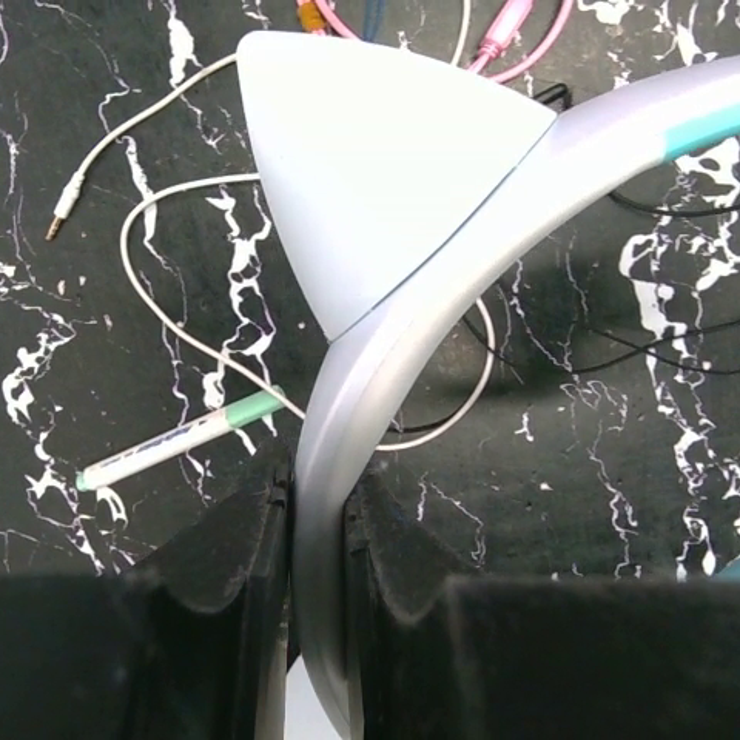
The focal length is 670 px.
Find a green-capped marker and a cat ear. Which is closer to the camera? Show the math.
Green-capped marker: at (181, 440), depth ≈ 34.8 cm
Cat ear: at (380, 171), depth ≈ 10.1 cm
Compare the depths: 10.1 < 34.8
Answer: cat ear
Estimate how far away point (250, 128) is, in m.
0.109
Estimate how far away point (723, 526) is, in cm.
34.7
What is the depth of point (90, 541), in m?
0.375
